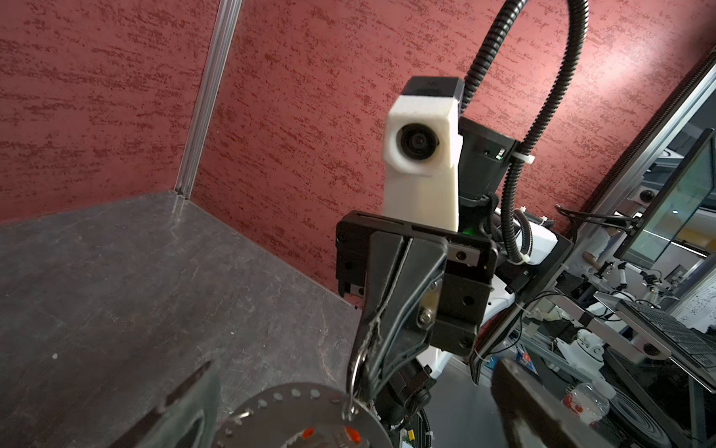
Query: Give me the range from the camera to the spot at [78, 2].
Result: 44.1 cm.
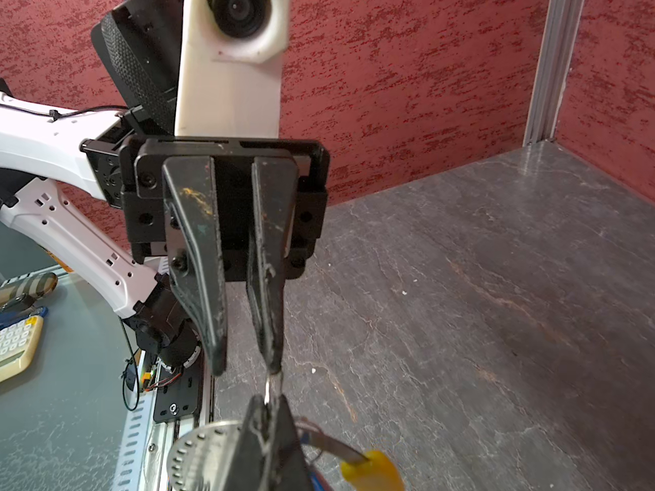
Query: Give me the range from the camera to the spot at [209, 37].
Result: 11.8 cm.
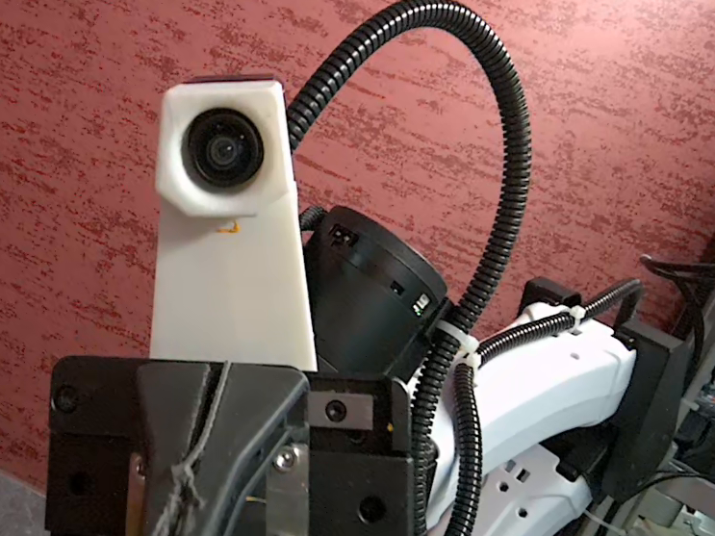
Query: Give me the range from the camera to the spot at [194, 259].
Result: 17.4 cm.
